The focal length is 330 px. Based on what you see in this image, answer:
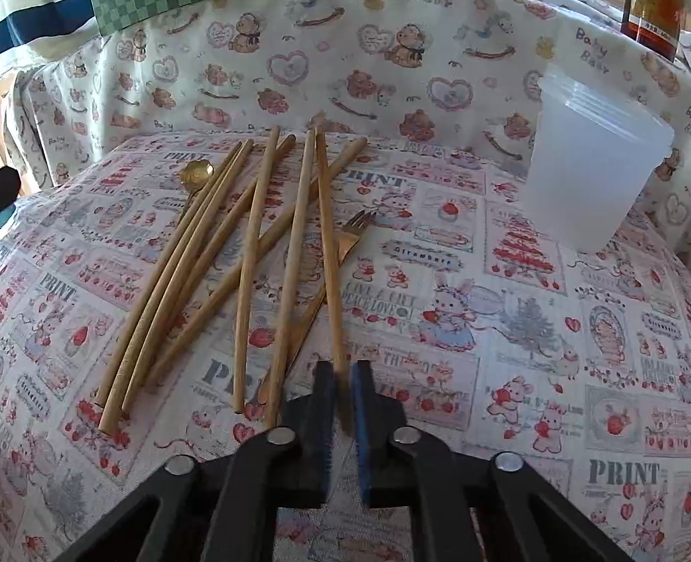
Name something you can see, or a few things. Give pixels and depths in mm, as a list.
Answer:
- translucent cup [594,176]: 142 mm
- table [610,354]: 132 mm
- gold fork [350,242]: 183 mm
- gold spoon [197,174]: 225 mm

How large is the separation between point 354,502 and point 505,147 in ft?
0.904

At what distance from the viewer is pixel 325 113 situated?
0.263 m

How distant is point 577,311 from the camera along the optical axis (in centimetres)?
15.0

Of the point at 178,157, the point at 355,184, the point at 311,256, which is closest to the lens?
the point at 311,256

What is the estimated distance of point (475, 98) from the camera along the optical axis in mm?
218

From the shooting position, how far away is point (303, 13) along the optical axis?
19.4cm

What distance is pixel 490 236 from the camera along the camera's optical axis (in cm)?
18.9

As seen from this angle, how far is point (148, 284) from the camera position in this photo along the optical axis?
0.526ft

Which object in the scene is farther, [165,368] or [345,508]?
[165,368]

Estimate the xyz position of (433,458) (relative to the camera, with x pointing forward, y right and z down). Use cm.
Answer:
(6.3, 2.0, 3.9)

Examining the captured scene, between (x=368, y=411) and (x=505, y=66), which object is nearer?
(x=368, y=411)

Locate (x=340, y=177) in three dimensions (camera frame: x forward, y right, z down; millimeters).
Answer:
(229, -4, -74)

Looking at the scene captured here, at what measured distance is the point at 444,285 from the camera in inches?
6.45

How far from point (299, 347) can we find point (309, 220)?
0.087m

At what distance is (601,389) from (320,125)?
0.289m

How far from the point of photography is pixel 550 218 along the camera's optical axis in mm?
184

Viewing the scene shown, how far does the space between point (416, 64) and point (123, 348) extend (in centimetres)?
27.2
